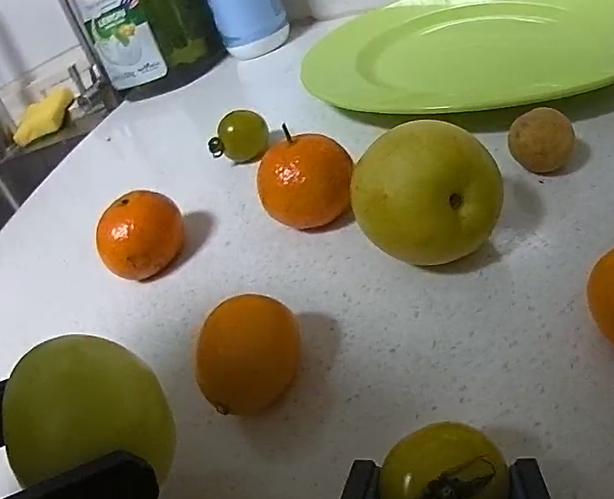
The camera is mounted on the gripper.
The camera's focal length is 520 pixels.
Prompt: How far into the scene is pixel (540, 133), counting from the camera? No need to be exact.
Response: 188 millimeters

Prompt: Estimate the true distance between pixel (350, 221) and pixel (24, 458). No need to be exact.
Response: 154 millimeters

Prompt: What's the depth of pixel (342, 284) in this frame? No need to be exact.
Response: 191 millimeters

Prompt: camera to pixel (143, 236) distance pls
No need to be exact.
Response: 224 millimeters

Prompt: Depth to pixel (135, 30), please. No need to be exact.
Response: 422 millimeters

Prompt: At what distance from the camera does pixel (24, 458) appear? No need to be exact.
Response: 105 millimeters

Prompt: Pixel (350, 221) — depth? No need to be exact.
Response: 217 millimeters

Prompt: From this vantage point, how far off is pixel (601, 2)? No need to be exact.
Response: 291 millimeters

